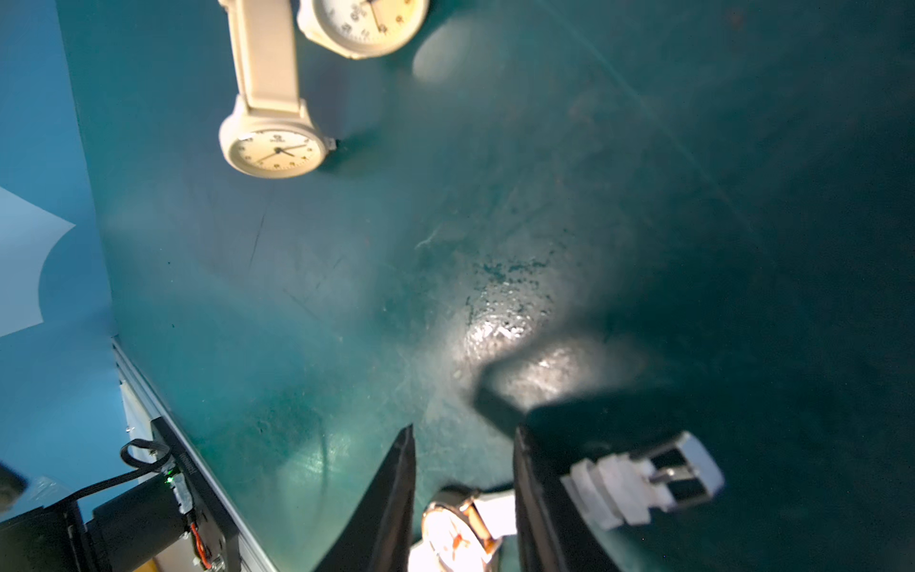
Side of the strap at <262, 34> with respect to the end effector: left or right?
left
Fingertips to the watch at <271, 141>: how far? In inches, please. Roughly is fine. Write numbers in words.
four inches
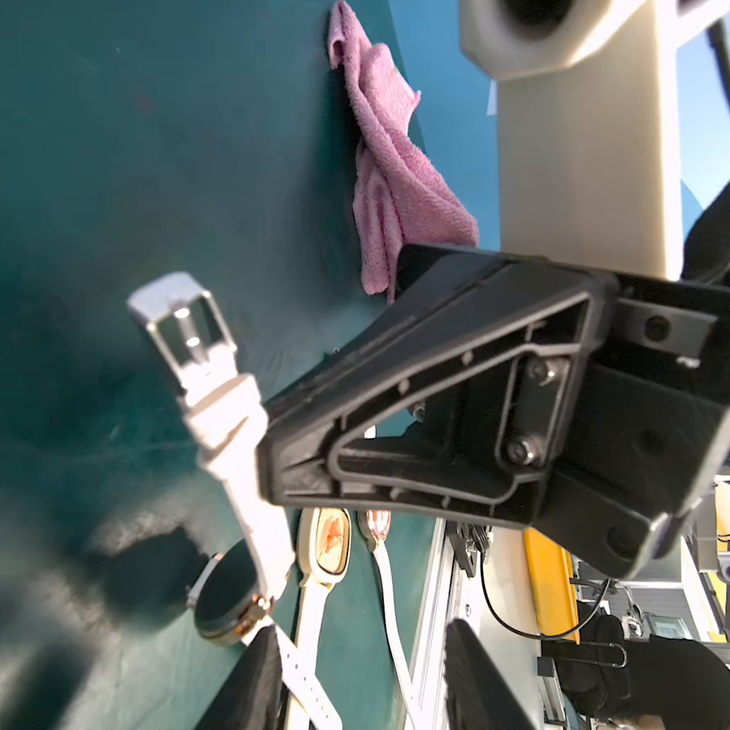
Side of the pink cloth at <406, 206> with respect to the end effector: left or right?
right
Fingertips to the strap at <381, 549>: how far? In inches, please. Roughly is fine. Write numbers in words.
five inches
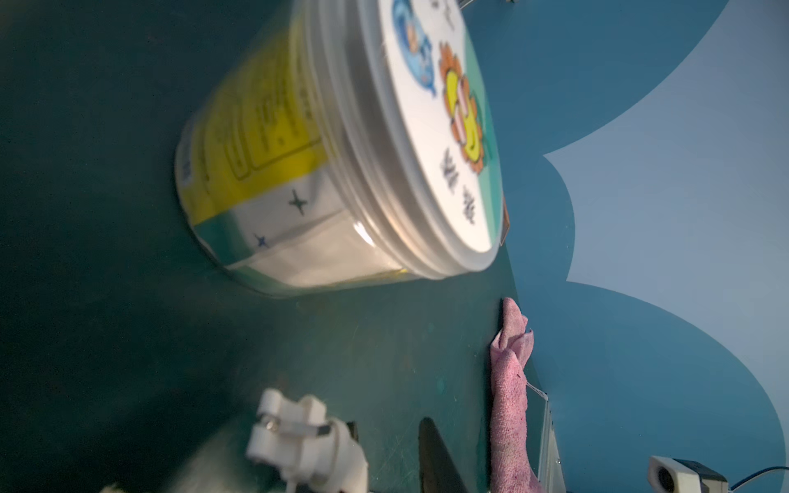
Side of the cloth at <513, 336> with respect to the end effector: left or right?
right
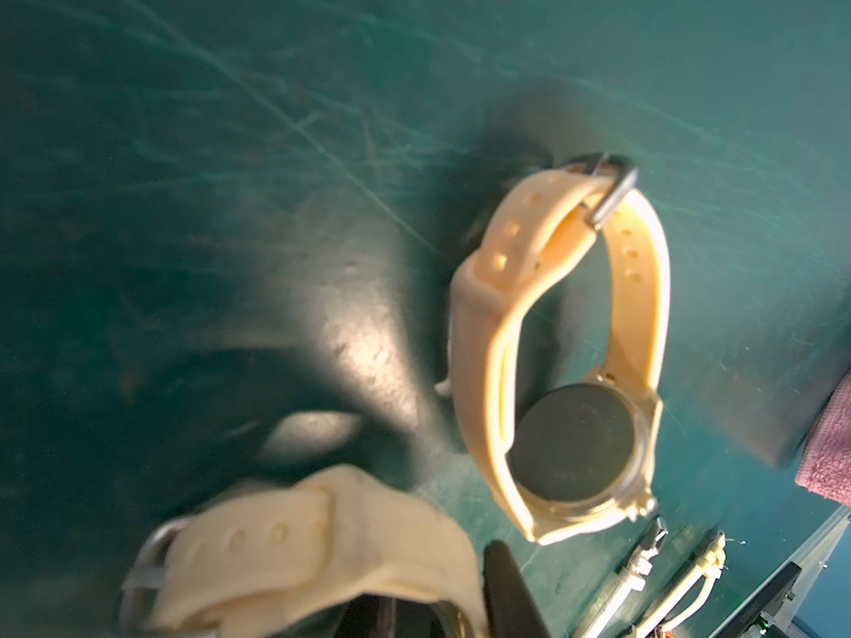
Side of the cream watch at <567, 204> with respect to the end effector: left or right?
right
